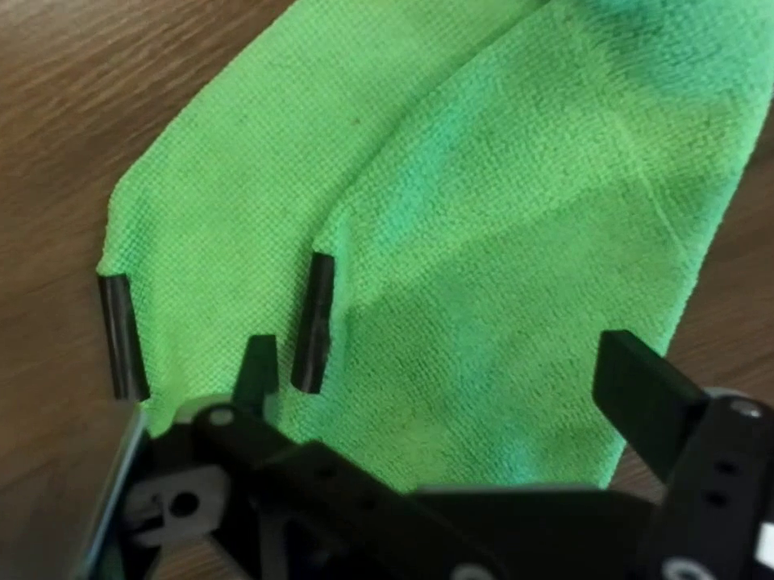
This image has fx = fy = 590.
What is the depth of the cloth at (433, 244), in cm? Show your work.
Real size ~ 20.1 cm
Edge pixels: (105, 244), (708, 244)
Size in the image = 708 - 105 = 603 px
Depth = focal length * real size / size in the image = 590 * 20.1 / 603 = 19.7 cm
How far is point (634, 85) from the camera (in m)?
0.181
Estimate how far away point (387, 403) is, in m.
0.225
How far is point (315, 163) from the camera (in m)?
0.187
